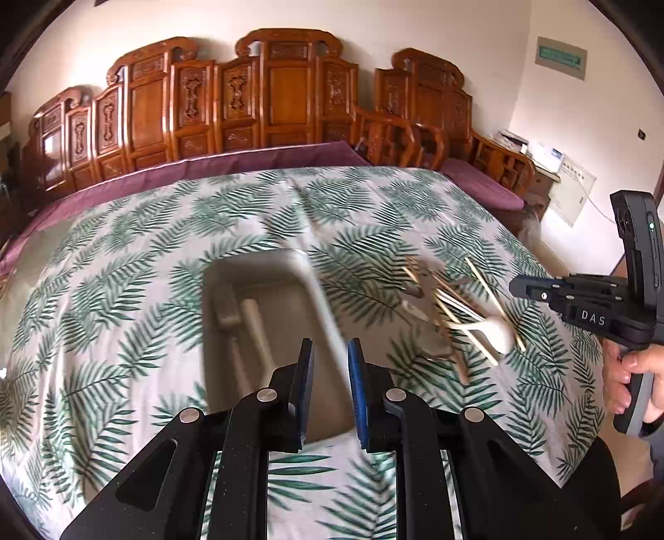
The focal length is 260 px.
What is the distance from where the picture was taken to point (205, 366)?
0.18 metres

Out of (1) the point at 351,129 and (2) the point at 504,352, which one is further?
(1) the point at 351,129

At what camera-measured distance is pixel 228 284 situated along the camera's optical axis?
0.935 ft

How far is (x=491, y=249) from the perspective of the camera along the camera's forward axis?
446 mm

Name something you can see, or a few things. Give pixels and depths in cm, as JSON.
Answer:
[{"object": "metal fork", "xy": [226, 311], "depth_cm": 27.2}, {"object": "white spoon", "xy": [257, 327], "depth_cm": 26.8}, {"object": "grey tray", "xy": [249, 260], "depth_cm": 28.5}]

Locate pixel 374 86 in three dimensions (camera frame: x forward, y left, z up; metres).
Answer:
(1.046, -0.228, 1.043)

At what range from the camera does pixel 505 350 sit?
264 millimetres

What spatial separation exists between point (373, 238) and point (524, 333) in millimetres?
294

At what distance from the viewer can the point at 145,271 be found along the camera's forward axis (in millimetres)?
314

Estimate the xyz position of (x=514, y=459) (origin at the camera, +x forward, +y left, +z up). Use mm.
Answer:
(45, -51, -50)

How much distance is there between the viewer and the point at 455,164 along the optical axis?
1.17 metres

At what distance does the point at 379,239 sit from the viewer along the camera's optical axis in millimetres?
417

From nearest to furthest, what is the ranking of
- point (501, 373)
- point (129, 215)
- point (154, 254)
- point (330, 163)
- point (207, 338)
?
1. point (207, 338)
2. point (501, 373)
3. point (154, 254)
4. point (129, 215)
5. point (330, 163)

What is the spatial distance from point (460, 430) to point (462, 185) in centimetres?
107.9

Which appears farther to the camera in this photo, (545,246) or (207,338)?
(545,246)

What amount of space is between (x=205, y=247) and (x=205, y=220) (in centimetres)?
8.3

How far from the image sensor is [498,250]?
449mm

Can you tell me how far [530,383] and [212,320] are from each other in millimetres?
399
